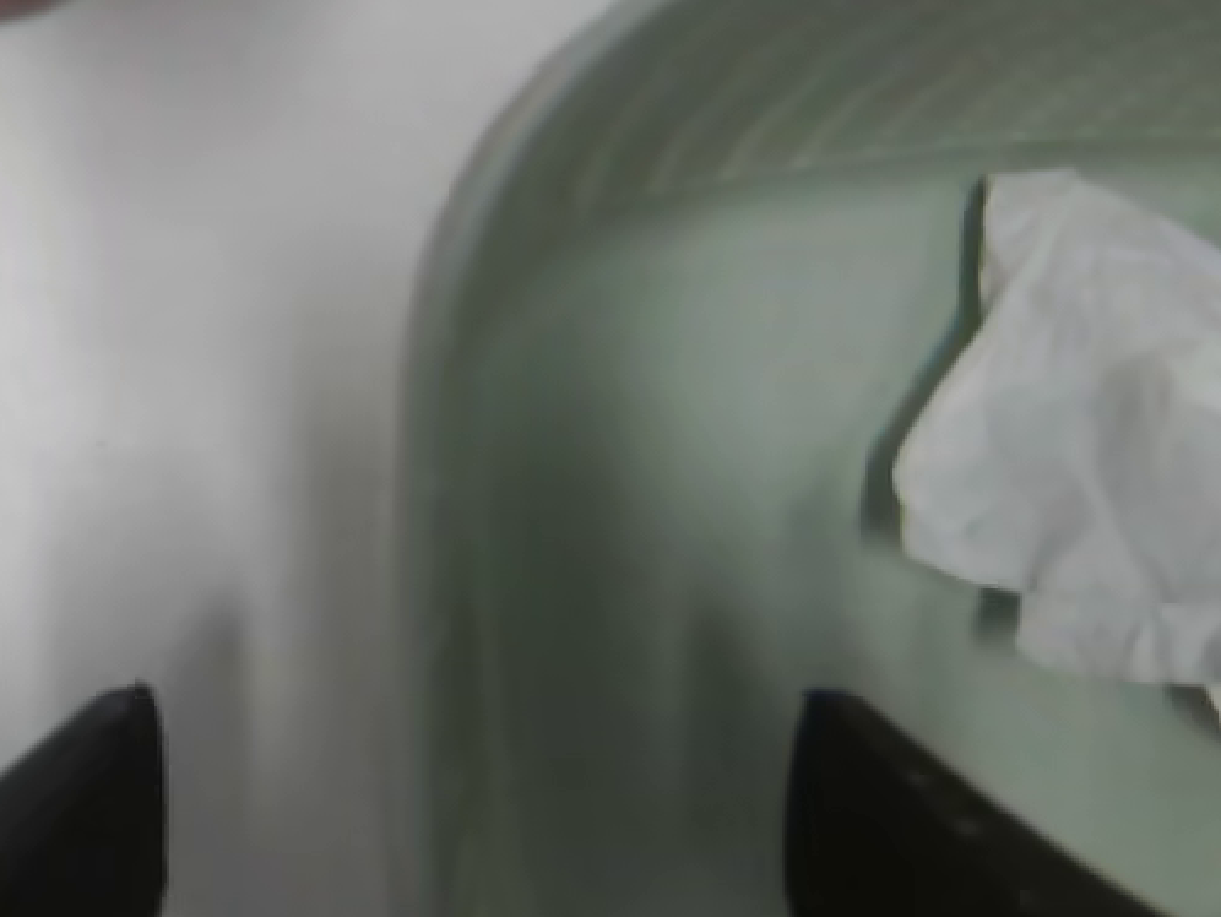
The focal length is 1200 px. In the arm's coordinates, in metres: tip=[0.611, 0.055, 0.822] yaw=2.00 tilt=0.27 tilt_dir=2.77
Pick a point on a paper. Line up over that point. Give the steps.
Paper: at (1111, 476)
Spot straight below the gripper: (408, 644)
Error right in the picture: about 0.081 m
Error up in the picture: about 0.027 m
Picture right, in the arm's axes = (cos(yaw), sin(yaw)) = (cos(2.00), sin(2.00)) = (-0.416, 0.909)
Picture up, in the arm's axes = (-sin(yaw), cos(yaw)) = (-0.909, -0.416)
Move = error right * picture right + error up * picture up = 0.081 * (-0.416, 0.909) + 0.027 * (-0.909, -0.416) = (-0.058, 0.062) m
New position = tip + move = (0.611, 0.055) + (-0.058, 0.062) = (0.553, 0.117) m
Length of the move = sqrt((-0.058)^2 + 0.062^2) = 0.085 m
Lined up before the move (within 0.02 m)? 0.085 >= 0.02, so no
